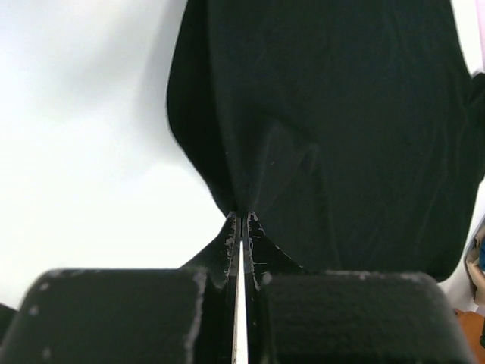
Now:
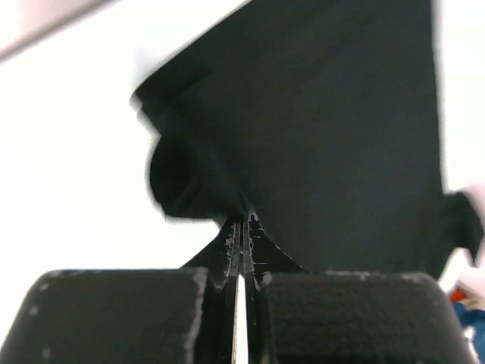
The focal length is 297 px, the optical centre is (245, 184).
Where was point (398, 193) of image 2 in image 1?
[423, 60]
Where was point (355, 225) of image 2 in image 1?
[391, 88]
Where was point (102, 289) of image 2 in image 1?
on the gripper
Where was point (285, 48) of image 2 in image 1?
out of view
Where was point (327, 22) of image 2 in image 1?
out of view
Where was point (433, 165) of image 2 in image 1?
[450, 34]
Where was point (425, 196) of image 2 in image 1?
[449, 68]
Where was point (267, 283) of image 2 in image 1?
on the gripper
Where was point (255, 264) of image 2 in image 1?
on the gripper
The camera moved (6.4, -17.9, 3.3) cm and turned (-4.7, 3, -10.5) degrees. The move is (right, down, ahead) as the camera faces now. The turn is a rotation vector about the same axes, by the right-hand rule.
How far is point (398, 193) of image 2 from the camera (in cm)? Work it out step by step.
Same point in image 1: (423, 60)
Lens distortion: small
With the camera's turn undone = (423, 60) rotated by (4.7, -3, 10.5) degrees = (430, 69)
Disparity in y = 69 − 193 = -124 px
Pixels from centre = 69 − 184 = -115 px
Depth = (focal length × move down − pixels from centre × move ahead) / disparity = (297 × (-17.9) − (-115) × 3.3) / (-124) = (-5316.3 − (-379.5)) / (-124) = -4936.8 / (-124) = 39.8 cm
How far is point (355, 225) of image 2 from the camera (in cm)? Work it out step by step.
Same point in image 1: (391, 88)
Lens distortion: small
With the camera's turn undone = (391, 88) rotated by (4.7, -3, 10.5) degrees = (393, 91)
Disparity in y = 91 − 225 = -134 px
Pixels from centre = 91 − 184 = -93 px
Depth = (focal length × move down − pixels from centre × move ahead) / disparity = (297 × (-17.9) − (-93) × 3.3) / (-134) = (-5316.3 − (-306.9)) / (-134) = -5009.4 / (-134) = 37.4 cm
